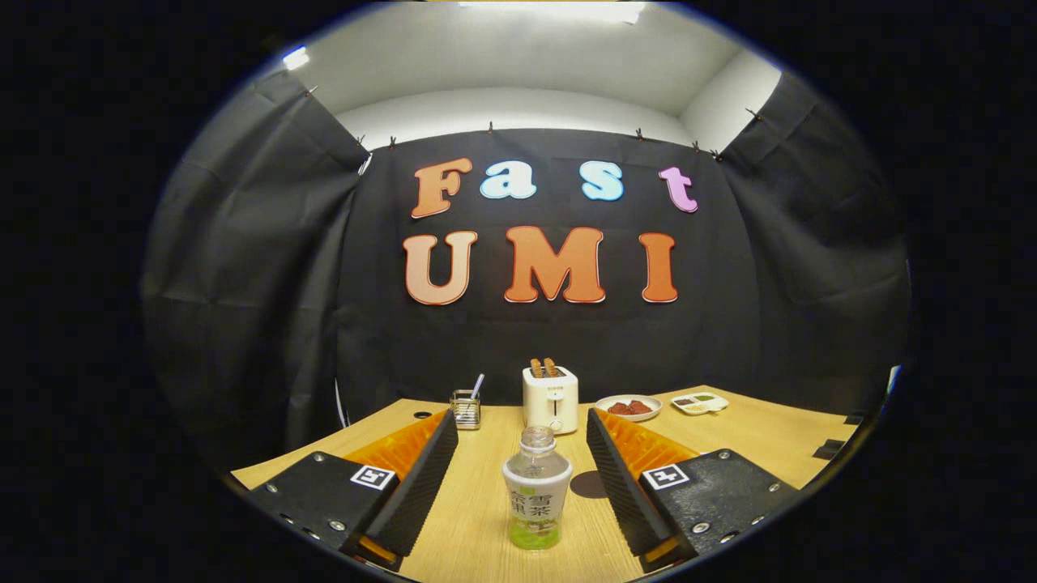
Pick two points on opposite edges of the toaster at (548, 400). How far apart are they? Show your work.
Physical size ≈ 12.2 cm
Edge pixels: (522, 400), (578, 400)
Size in the image = 578 - 522 = 56 px
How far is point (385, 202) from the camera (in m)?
0.970
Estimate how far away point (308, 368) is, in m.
0.652
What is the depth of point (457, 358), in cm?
86.5
